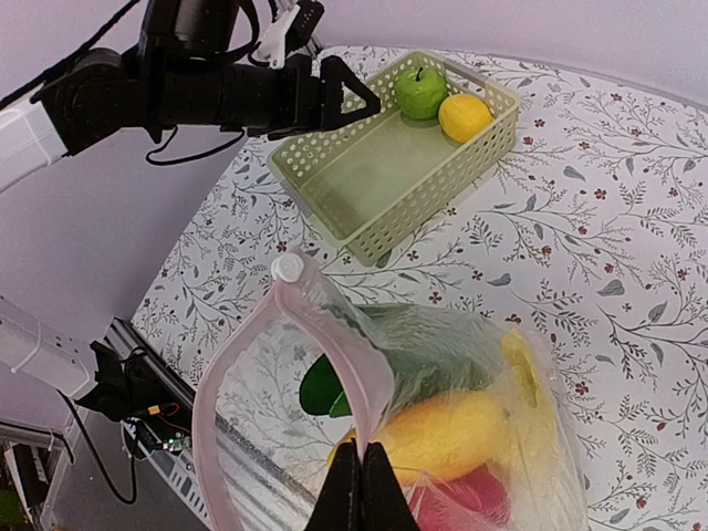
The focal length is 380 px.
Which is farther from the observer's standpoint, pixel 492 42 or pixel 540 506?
pixel 492 42

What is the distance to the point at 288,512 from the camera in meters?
0.369

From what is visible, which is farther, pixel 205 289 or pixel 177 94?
pixel 205 289

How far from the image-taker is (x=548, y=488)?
263 mm

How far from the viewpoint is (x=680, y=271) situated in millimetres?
320

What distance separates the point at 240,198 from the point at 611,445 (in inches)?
24.95

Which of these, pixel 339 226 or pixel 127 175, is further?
pixel 127 175

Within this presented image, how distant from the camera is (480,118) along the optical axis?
0.445m

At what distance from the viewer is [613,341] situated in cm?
32.7

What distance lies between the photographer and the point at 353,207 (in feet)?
1.700

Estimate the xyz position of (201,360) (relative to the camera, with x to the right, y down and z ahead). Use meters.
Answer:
(-0.223, 0.140, 0.505)

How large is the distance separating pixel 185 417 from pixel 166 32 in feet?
1.537

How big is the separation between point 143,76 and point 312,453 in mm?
405

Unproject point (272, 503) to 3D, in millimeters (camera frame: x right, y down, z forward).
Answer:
(-99, 286, 380)

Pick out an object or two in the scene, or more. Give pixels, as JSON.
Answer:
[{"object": "zipper", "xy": [337, 333]}]

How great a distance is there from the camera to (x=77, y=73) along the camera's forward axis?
18.6cm

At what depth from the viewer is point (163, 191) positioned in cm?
63.8

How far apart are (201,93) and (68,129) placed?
10.6 centimetres
